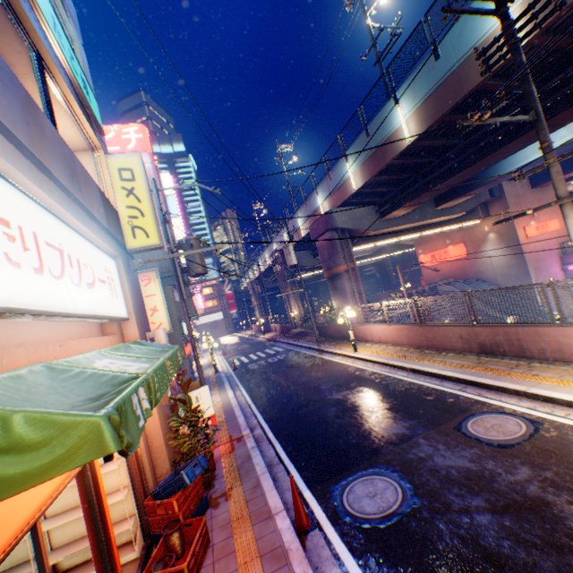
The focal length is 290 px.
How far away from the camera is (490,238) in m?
27.8

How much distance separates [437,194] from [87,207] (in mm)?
20075

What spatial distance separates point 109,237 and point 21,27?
3.16m

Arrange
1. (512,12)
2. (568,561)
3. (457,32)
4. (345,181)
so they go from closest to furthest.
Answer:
(568,561)
(512,12)
(457,32)
(345,181)

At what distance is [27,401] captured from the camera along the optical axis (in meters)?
1.79

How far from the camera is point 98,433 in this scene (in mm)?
1425

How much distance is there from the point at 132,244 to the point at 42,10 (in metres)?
4.25

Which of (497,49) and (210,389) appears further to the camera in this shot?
(210,389)

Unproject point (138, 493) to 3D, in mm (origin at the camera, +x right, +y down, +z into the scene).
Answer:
(-2699, 3775, 5219)

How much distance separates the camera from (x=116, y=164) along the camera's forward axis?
287 inches

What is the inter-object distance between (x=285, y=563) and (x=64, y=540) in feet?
13.0

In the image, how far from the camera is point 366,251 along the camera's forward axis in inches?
1483

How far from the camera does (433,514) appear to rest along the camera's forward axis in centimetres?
441

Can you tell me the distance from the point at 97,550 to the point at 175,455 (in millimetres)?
3298

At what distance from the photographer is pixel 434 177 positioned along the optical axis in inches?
662

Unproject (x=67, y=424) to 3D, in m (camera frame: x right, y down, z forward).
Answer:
(-1.07, 0.67, 1.39)

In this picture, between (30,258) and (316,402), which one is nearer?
(30,258)

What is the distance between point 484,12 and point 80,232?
388 inches

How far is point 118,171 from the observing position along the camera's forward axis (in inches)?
287

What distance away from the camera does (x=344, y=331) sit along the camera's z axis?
765 inches

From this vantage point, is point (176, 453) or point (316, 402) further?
point (316, 402)

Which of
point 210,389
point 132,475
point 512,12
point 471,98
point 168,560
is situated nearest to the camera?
point 168,560

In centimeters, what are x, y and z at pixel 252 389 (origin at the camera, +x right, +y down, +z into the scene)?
(-170, 510, 1412)
